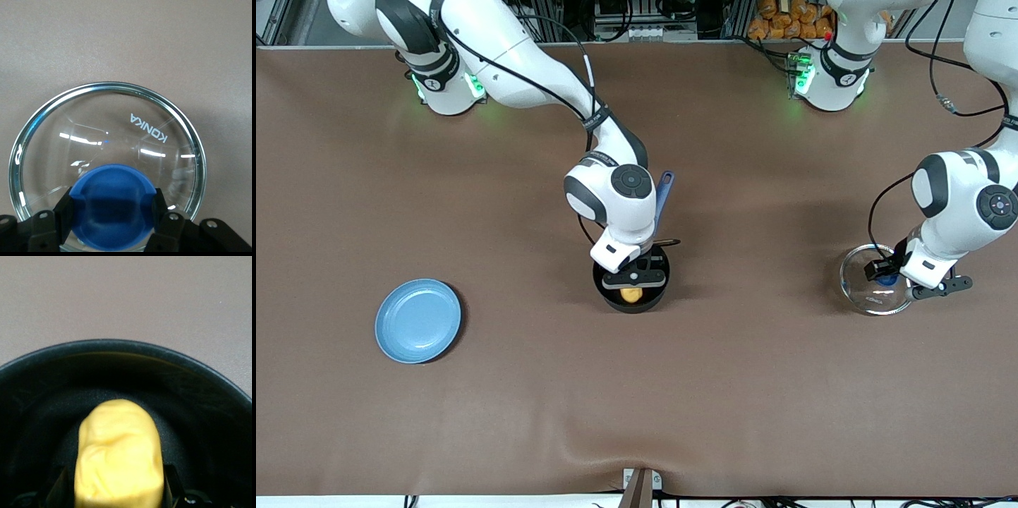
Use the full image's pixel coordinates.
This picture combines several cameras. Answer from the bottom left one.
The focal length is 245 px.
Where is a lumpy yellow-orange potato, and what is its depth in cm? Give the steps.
Pixel: (118, 471)
Opposite edges: (75, 468), (163, 468)
Size in pixels = 163 − 75 = 88 px
Real size ≈ 4.8 cm
Distance from the camera = focal length × real size / size in pixels = 245 × 4.8 / 88 = 13.4 cm
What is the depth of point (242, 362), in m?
0.191
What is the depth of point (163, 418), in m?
0.179
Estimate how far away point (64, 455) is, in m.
0.179
